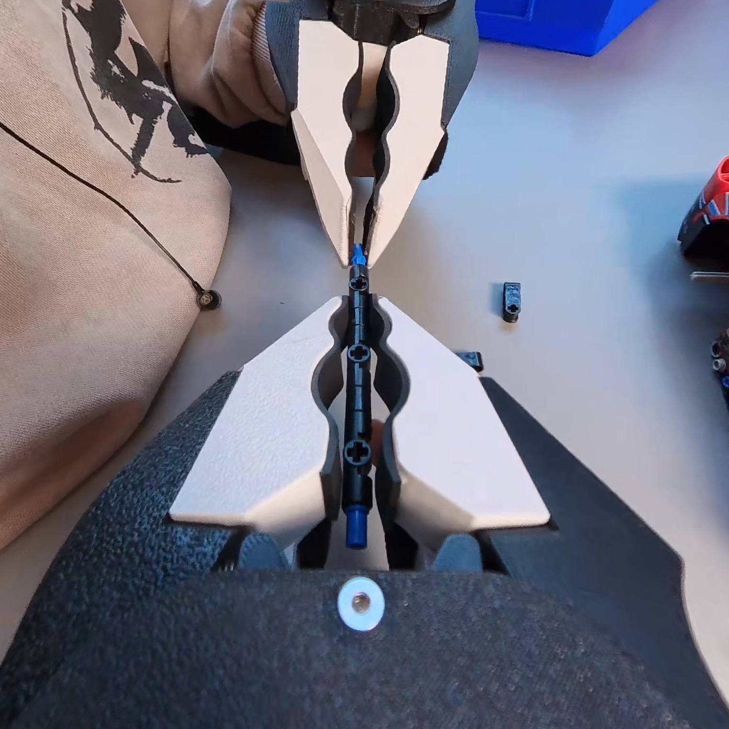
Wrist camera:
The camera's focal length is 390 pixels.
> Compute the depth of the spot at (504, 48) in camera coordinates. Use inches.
roughly 13.5 inches
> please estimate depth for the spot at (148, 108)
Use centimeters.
roughly 23.7 centimeters
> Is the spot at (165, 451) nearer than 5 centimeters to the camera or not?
no
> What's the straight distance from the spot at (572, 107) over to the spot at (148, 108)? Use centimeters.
roughly 30.6 centimeters
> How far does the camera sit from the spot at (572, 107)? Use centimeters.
roughly 28.2 centimeters
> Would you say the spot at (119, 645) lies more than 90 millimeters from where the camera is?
no
